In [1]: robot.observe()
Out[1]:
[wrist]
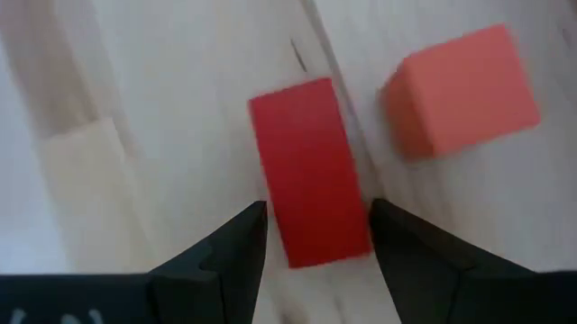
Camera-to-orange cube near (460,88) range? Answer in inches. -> About 3 in from the camera.
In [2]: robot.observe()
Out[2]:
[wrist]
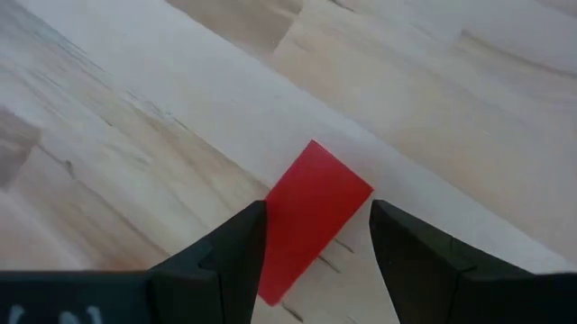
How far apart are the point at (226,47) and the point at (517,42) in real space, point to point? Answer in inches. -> I'd say 5 in.
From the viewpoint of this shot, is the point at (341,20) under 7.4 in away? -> yes
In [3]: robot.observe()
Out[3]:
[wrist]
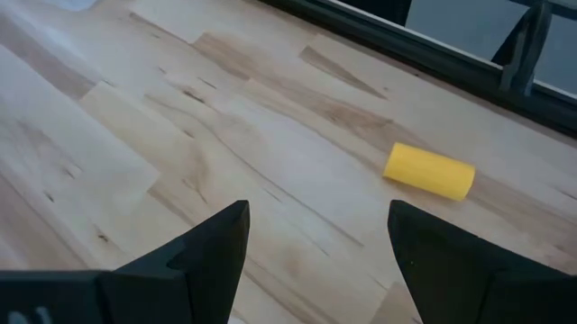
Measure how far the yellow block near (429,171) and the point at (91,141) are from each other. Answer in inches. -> Roughly 13 in.
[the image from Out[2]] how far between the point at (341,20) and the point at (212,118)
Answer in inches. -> Roughly 3 in.
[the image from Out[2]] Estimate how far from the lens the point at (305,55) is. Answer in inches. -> Depth: 5 in.
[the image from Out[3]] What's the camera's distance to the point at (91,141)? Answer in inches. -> About 12 in from the camera.
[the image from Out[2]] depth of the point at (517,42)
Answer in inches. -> Estimated at 4 in.
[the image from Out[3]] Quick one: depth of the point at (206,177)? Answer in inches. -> 10 in.
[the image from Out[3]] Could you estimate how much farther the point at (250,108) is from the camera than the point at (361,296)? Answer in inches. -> By about 3 in.
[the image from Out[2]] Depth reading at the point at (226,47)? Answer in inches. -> Roughly 5 in.
